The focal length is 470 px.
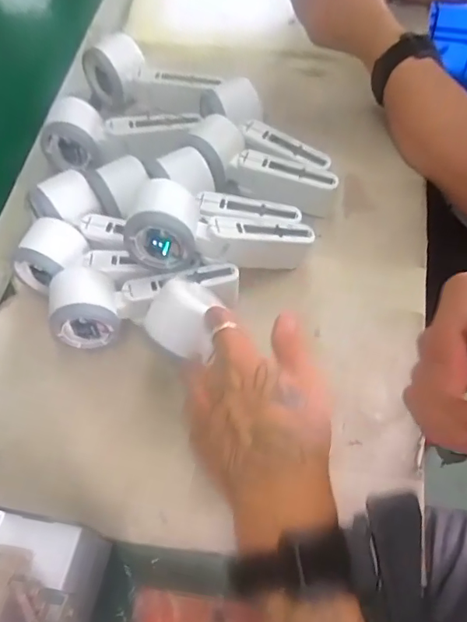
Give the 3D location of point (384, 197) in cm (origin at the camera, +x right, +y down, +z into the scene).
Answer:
(16.1, -11.0, 53.3)

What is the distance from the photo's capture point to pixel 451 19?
0.824 meters

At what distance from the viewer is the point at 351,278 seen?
1.561 ft

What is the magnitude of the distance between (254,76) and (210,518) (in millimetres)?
571

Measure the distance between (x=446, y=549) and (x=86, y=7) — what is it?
80.98 inches

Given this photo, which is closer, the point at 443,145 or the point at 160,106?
the point at 443,145

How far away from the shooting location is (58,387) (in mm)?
416

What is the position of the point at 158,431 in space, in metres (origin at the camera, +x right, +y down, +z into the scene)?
(-0.063, 0.105, 0.384)

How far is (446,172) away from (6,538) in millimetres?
516

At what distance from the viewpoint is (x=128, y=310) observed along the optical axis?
42.4cm

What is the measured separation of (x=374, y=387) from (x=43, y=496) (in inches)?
11.45

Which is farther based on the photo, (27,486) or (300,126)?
(300,126)

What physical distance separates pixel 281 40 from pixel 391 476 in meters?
0.567

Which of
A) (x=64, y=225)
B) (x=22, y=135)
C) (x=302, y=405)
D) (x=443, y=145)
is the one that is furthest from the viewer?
(x=22, y=135)

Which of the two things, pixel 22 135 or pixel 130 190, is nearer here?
pixel 130 190

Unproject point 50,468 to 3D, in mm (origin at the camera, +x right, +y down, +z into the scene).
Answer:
(-152, 133, 374)

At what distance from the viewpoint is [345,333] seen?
0.435m

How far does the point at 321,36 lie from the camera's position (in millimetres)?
595

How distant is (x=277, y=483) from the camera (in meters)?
0.225

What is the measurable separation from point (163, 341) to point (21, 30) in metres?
1.864

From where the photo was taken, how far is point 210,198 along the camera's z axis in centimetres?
48.3

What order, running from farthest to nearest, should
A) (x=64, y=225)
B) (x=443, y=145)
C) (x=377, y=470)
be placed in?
(x=443, y=145) → (x=64, y=225) → (x=377, y=470)

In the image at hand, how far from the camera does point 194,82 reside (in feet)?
1.931
